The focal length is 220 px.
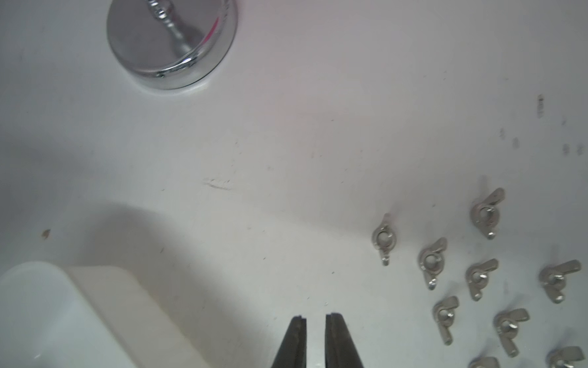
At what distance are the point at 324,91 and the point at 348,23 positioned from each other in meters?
0.075

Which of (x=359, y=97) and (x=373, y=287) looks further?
(x=359, y=97)

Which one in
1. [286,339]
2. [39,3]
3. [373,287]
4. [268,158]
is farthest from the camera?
[39,3]

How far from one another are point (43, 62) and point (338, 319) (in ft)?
1.430

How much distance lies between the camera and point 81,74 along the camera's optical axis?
10.75 inches

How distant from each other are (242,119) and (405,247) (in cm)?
19.2

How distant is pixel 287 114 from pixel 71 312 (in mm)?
283

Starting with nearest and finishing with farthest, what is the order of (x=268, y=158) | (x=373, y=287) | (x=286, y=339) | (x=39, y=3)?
(x=286, y=339), (x=373, y=287), (x=268, y=158), (x=39, y=3)

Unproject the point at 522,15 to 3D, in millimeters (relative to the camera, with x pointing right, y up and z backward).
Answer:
(215, 149, -216)

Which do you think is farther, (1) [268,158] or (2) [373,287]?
(1) [268,158]

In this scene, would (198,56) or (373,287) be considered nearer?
(373,287)

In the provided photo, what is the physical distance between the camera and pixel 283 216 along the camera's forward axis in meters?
0.207

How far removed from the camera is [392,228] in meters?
0.192

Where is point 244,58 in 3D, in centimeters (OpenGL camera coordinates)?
(-5.4, 12.7, -24.7)

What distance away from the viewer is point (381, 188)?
0.658 ft

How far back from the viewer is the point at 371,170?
20.5 centimetres

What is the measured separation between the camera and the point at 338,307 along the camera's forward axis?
0.608 ft

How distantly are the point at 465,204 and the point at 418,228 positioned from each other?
0.144ft

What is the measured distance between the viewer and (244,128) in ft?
0.755

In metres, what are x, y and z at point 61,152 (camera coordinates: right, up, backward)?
(-0.267, 0.033, -0.254)

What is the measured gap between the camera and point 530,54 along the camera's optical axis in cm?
20.8

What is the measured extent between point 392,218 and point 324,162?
0.248 feet

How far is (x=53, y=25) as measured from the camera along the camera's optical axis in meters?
0.299
